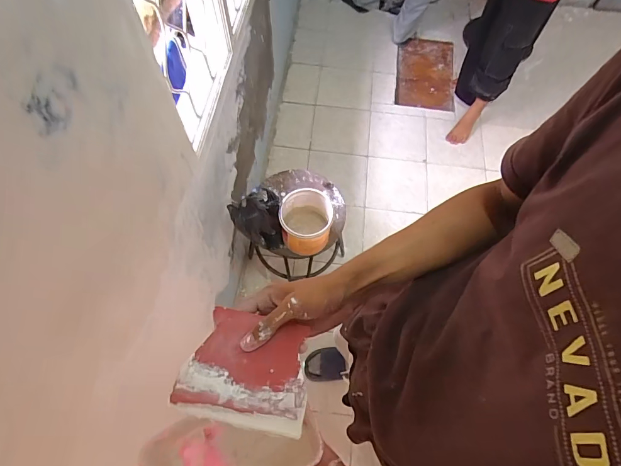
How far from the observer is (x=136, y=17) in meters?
0.574

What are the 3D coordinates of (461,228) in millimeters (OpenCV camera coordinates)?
(182, -5, 440)

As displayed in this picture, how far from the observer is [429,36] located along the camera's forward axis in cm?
241.4

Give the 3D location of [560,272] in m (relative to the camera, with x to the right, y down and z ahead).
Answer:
(0.165, 0.026, 0.240)

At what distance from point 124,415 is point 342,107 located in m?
1.821

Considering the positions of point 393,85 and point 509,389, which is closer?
point 509,389

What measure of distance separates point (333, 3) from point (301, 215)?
1.865 metres

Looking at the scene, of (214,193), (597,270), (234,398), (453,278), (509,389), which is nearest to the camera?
(597,270)

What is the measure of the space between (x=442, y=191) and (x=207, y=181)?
1279mm

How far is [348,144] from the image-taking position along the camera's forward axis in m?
1.942

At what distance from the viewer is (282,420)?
1.105 feet

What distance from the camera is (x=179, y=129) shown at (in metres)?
0.810

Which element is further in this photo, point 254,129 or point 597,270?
point 254,129

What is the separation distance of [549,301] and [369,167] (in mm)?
1702

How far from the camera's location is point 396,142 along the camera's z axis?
1952 mm

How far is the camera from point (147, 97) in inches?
26.06

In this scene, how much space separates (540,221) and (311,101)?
195.0cm

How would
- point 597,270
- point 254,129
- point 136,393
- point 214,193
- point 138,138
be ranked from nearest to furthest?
point 597,270 < point 138,138 < point 136,393 < point 214,193 < point 254,129

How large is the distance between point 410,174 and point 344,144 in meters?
0.381

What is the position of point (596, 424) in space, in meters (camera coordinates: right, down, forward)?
(0.156, 0.104, 0.199)

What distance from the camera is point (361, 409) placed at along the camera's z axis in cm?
50.8

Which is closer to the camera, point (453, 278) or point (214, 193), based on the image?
point (453, 278)

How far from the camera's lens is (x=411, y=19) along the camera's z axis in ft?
7.567
